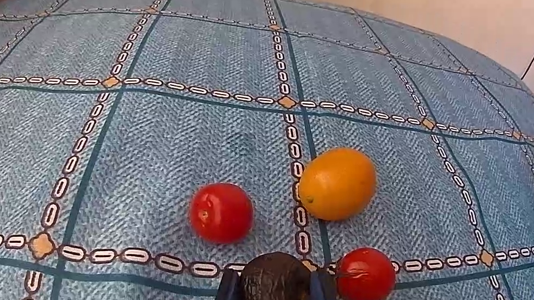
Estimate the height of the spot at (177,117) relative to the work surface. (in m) 0.00 metres
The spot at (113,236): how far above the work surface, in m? 0.00 metres
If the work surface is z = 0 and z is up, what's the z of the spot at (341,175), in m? 0.03 metres
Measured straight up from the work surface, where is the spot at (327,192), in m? 0.02 metres
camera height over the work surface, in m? 0.14 metres
